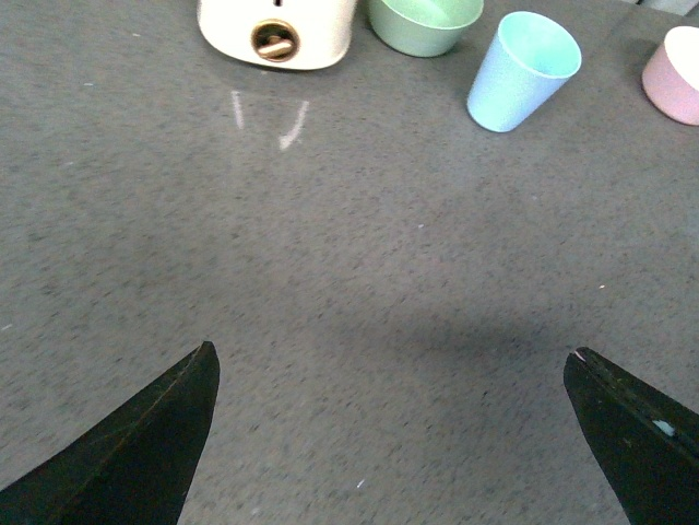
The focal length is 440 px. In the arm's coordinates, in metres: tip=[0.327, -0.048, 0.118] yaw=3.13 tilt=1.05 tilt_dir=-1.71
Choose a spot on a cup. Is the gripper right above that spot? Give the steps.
Cup: at (421, 27)
Spot straight below the gripper: (285, 453)
Offset right in the image ≈ 0.085 m
Offset up in the image ≈ 0.363 m
Image right, in the arm's axes = (cos(yaw), sin(yaw)) = (cos(3.13), sin(3.13)) = (-1.000, 0.012)
Image up, in the arm's axes = (-sin(yaw), cos(yaw)) = (-0.012, -1.000)
Move = offset right × image right + offset up × image up = 0.085 × (-1.000, 0.012) + 0.363 × (-0.012, -1.000) = (-0.089, -0.362) m
Goal = tip + move = (0.327, -0.048) + (-0.089, -0.362) = (0.238, -0.410) m
Length of the move = √((-0.089)² + (-0.362)²) = 0.373 m
Lined up (within 0.02 m)? 0.373 ≥ 0.02, so no
